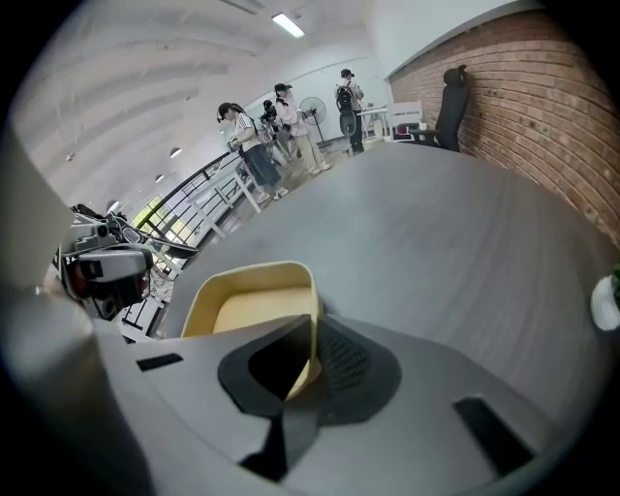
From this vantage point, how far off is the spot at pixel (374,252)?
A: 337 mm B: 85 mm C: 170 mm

C

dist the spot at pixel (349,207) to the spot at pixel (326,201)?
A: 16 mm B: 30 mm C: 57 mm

C

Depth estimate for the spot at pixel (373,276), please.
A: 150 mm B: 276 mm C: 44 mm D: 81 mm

A

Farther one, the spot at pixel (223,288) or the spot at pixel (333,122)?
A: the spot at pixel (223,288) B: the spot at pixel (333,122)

B

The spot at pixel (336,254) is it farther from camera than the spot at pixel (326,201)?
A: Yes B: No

B

